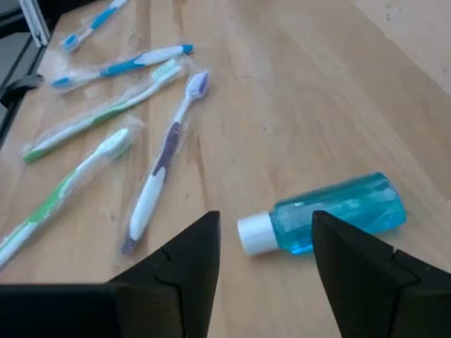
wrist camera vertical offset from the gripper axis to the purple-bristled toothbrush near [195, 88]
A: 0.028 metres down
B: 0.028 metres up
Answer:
B: 0.028 metres up
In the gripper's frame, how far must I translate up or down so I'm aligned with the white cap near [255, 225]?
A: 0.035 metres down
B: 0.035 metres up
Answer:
A: 0.035 metres down
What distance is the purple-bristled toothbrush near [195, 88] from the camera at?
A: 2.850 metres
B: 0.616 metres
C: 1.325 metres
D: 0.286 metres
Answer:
D: 0.286 metres
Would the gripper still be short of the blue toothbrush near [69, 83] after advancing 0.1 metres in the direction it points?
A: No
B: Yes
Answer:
B: Yes
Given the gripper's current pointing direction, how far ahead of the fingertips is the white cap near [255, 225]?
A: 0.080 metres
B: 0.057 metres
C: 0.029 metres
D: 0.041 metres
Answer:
B: 0.057 metres
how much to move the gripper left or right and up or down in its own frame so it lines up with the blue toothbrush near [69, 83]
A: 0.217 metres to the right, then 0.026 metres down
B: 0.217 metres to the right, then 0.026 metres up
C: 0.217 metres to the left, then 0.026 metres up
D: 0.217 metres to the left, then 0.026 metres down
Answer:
C: 0.217 metres to the left, then 0.026 metres up
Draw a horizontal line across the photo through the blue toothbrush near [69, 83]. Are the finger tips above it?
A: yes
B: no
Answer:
B: no
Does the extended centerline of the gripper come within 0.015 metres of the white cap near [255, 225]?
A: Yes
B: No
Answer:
B: No
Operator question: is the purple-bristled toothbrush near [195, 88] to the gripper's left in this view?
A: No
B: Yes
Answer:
B: Yes
